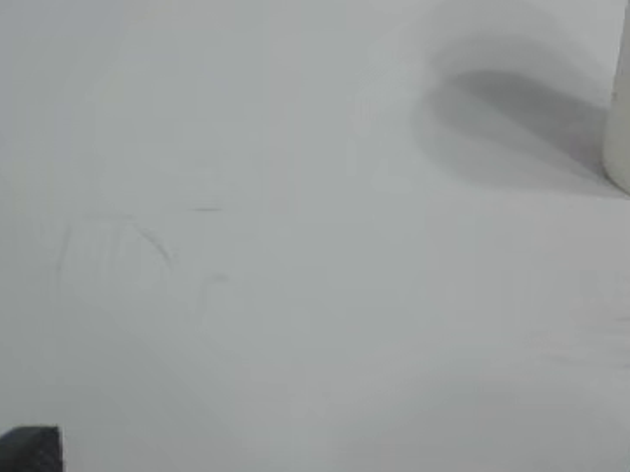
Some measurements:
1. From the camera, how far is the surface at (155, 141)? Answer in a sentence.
Along the camera's viewing axis, the surface at (155, 141) is 508 mm out.
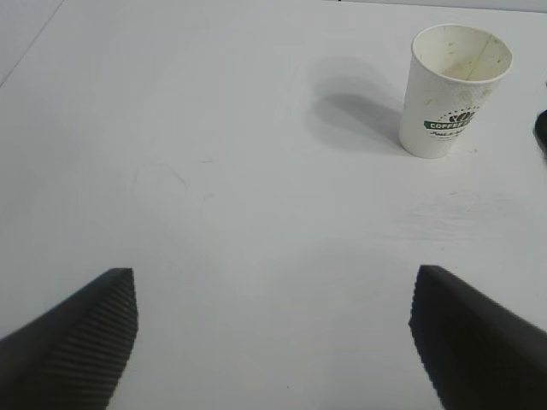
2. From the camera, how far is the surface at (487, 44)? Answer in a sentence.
Along the camera's viewing axis, the surface at (487, 44) is 423 mm out.
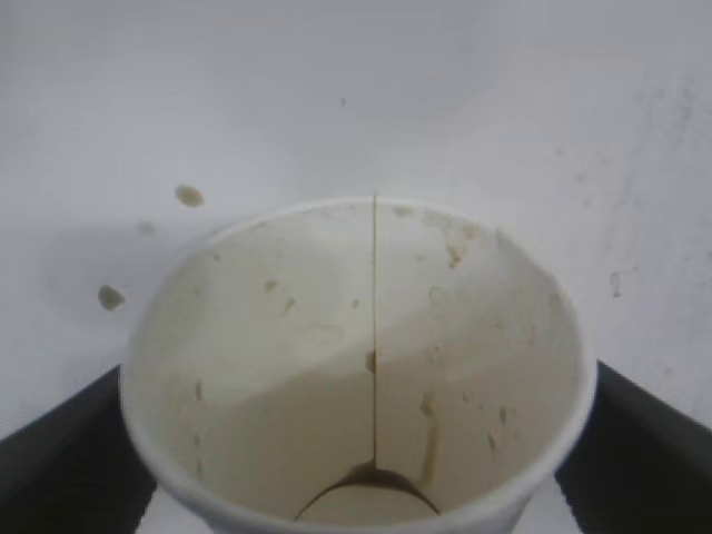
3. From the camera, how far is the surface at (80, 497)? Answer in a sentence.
Along the camera's viewing axis, the surface at (80, 497) is 85 mm out.
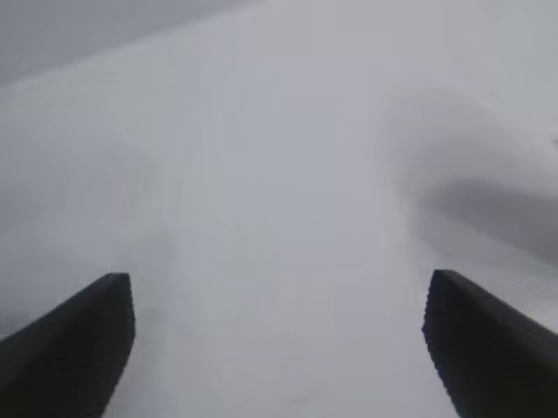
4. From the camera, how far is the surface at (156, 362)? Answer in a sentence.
Along the camera's viewing axis, the surface at (156, 362) is 385 mm out.
